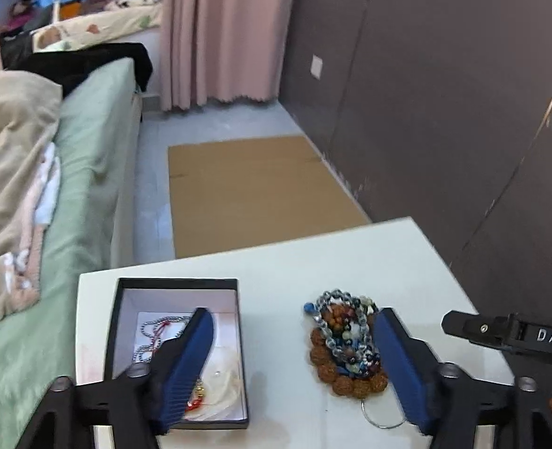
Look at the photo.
Would you say the spot at (219, 100) lies more than 90 centimetres from where the camera is?
yes
Would you say the spot at (534, 218) lies more than 20 centimetres from where the camera is?
yes
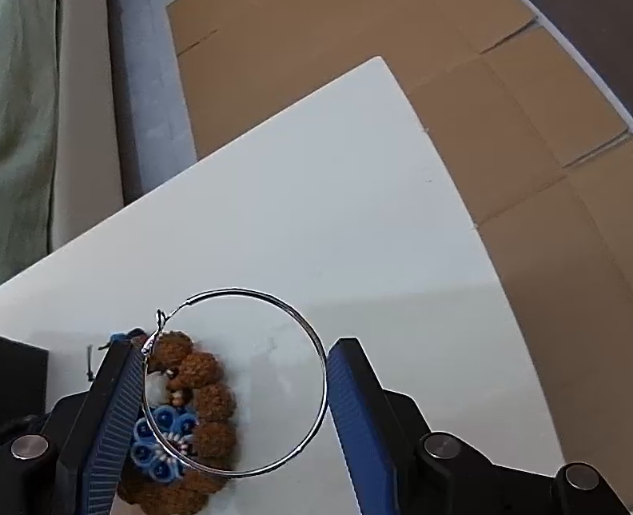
Would you say the spot at (419, 419) lies more than 19 centimetres from where the camera is?
no
Would you say the spot at (355, 42) lies more than 63 centimetres from where the camera is?
yes
